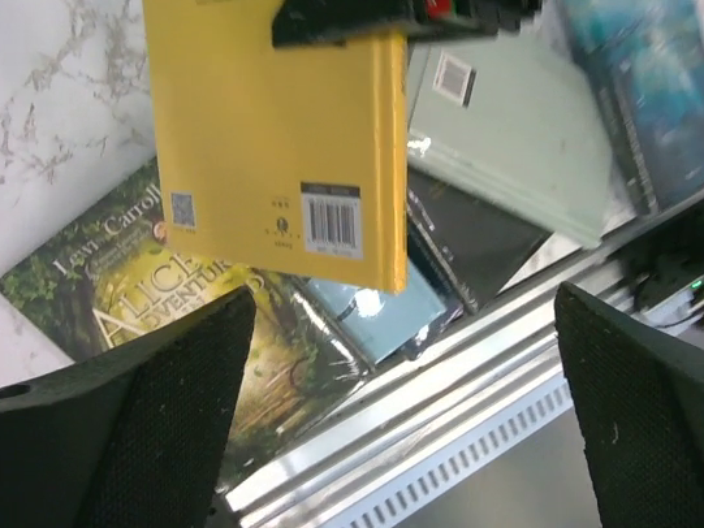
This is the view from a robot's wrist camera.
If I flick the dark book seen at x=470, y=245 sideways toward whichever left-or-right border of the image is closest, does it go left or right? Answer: right
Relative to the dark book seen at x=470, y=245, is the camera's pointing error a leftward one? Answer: yes
